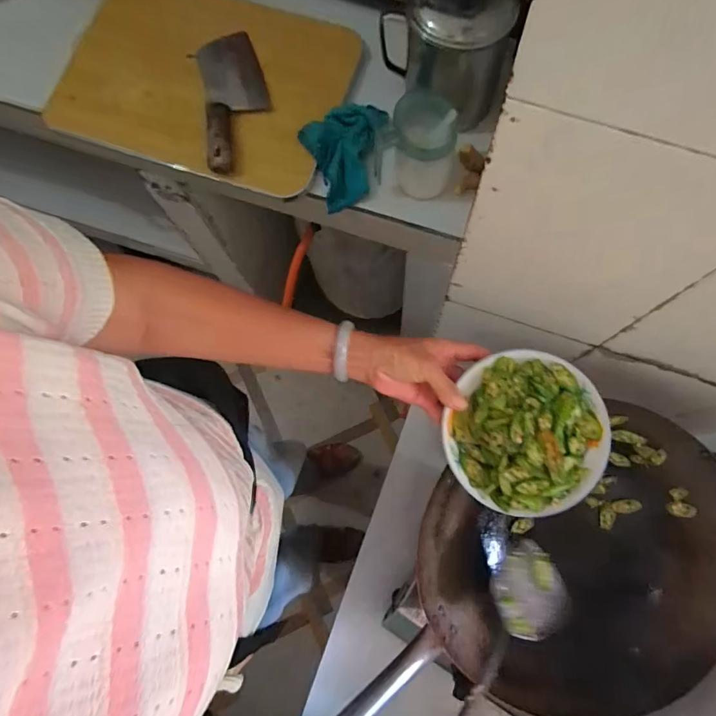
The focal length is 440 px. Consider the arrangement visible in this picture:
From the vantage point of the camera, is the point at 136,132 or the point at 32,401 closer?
the point at 32,401

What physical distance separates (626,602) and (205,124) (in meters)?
0.86

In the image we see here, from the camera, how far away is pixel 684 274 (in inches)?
13.80

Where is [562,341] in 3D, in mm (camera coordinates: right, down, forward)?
(262, -19, 538)

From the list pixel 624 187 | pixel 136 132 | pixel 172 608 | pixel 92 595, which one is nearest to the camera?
pixel 92 595

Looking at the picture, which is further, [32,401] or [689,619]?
[689,619]

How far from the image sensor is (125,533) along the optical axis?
227 mm

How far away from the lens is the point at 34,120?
78.7cm

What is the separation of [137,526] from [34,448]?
6.1cm

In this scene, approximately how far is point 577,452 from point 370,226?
418 millimetres

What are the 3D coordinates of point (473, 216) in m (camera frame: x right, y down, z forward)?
(0.102, -0.122, 0.385)

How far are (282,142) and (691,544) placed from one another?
2.512 ft

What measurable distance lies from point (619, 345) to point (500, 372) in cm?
16.7

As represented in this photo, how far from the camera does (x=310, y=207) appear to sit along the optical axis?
0.66 metres

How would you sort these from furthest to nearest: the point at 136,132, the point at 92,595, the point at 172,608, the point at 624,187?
the point at 136,132
the point at 624,187
the point at 172,608
the point at 92,595

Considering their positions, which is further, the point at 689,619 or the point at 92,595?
the point at 689,619

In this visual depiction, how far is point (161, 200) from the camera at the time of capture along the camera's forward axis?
847mm

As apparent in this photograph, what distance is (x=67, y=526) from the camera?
0.689 feet

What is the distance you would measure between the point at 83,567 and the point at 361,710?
0.38m

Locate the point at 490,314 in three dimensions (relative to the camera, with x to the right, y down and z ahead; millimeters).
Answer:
(171, -53, 549)

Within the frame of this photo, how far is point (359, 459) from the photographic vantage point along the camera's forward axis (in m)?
1.29

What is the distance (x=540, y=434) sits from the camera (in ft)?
1.35

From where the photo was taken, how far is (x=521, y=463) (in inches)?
16.16
